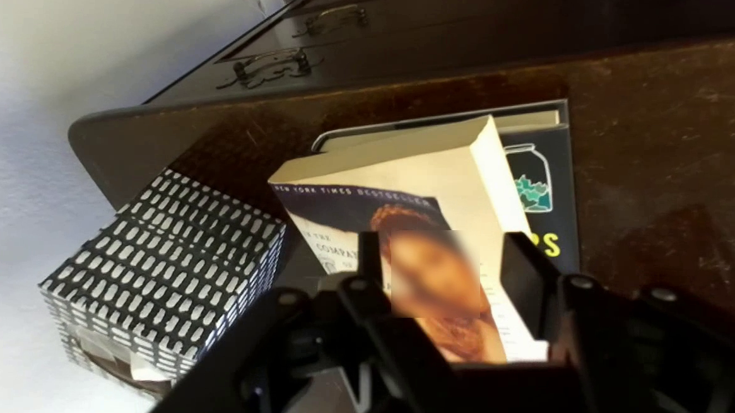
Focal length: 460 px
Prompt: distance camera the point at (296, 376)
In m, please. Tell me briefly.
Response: About 0.117 m.

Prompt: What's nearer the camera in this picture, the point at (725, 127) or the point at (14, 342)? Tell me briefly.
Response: The point at (725, 127) is closer to the camera.

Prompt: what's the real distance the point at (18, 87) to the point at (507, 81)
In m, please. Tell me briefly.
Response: 0.620 m or so.

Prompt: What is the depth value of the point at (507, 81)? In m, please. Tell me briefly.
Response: The depth is 0.247 m.

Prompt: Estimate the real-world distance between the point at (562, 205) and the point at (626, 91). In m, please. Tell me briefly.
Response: approx 0.065 m

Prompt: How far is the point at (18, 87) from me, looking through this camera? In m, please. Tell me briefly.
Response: Looks like 0.579 m.

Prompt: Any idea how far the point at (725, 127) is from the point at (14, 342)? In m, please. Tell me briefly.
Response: They're about 0.759 m apart.

